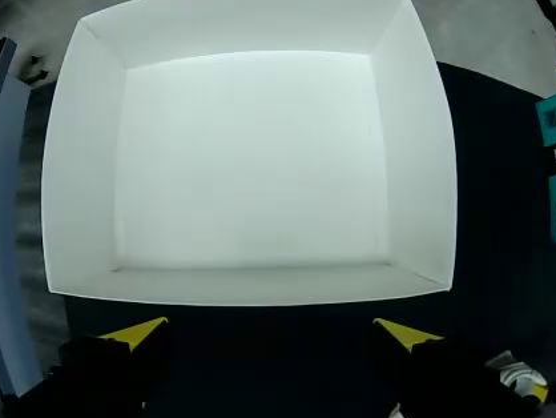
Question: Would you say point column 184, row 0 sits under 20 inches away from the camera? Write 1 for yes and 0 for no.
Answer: 1

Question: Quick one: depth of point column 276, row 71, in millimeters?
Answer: The camera is 350 millimeters from point column 276, row 71.

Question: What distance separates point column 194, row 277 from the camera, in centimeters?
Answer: 29.7 centimeters from the camera.

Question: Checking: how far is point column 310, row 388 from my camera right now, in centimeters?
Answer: Point column 310, row 388 sits about 34.0 centimeters away.

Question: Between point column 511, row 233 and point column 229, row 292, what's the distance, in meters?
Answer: 0.459 meters

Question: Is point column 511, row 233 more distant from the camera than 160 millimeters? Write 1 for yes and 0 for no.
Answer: 1

